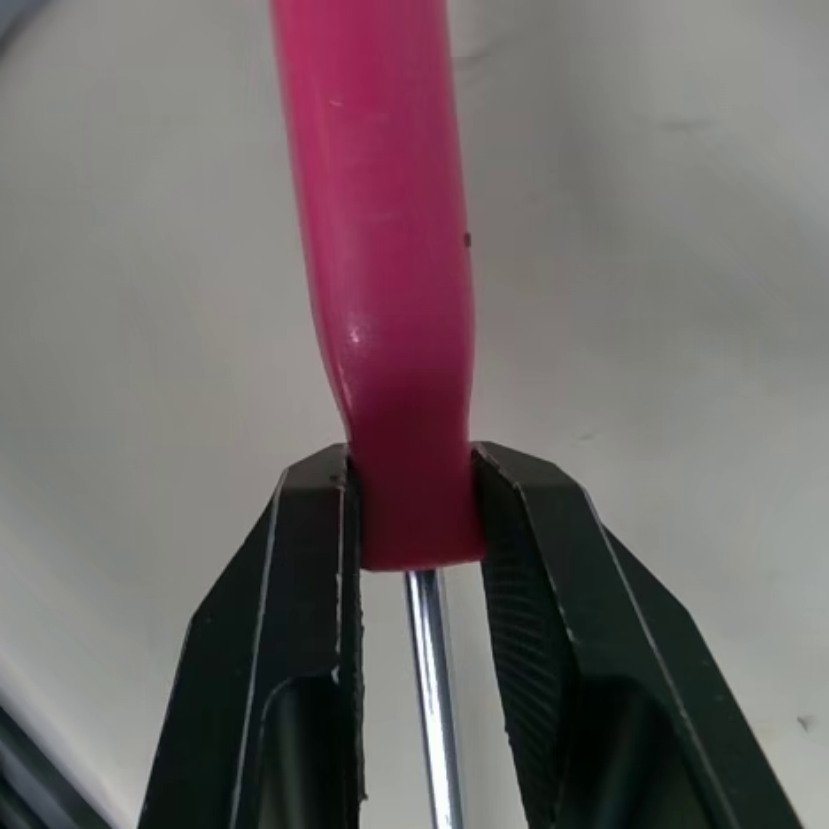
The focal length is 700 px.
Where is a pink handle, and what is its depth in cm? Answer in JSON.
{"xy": [365, 62], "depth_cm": 7.8}
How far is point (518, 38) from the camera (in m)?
0.116
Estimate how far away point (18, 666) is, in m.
0.149
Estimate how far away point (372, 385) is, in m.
0.084
